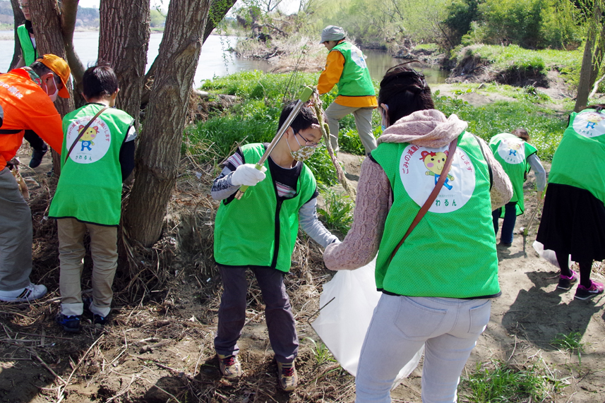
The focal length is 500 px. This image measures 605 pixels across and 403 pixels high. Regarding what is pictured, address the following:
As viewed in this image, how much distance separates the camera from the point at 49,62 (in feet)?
10.4

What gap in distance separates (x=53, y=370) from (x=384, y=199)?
2.12m

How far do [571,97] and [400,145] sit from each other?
1634 centimetres

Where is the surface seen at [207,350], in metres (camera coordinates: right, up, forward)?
(-0.58, -0.92, 3.09)

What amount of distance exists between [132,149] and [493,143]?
133 inches

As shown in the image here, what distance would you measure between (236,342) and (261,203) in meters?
1.08

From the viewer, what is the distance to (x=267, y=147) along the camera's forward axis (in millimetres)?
2408

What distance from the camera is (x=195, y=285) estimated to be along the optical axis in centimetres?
369

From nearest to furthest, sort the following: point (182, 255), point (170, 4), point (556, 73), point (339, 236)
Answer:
point (170, 4), point (182, 255), point (339, 236), point (556, 73)

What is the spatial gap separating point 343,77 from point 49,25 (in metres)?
3.01

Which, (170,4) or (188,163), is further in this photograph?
(188,163)

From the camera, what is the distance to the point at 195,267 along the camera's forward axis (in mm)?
3761

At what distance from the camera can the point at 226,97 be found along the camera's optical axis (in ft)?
25.7

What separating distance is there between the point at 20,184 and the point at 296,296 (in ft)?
7.35

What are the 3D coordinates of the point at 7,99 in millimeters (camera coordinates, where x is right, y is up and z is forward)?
(-1797, 620, 2979)

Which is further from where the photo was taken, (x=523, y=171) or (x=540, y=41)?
(x=540, y=41)

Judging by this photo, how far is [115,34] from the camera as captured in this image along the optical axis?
11.4ft

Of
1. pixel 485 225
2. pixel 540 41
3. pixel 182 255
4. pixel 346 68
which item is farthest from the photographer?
pixel 540 41

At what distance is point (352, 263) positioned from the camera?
77.1 inches

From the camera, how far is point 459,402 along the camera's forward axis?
2.84m

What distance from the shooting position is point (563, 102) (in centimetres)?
1423

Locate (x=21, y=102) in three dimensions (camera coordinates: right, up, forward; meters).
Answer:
(-1.73, 0.61, 3.01)
